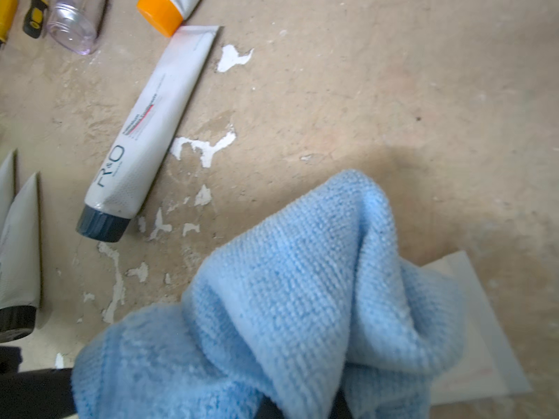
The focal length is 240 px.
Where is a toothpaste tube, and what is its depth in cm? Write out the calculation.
Position in the image: (150, 133)
Edges: (93, 238), (204, 26)
Apparent size = √((204 - 93)² + (238 - 26)²) = 239 px
Real size ≈ 16.9 cm
Depth = focal length × real size / apparent size = 240 × 16.9 / 239 = 17.0 cm
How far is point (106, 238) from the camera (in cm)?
16.7
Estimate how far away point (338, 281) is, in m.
0.07
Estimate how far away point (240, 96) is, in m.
0.17
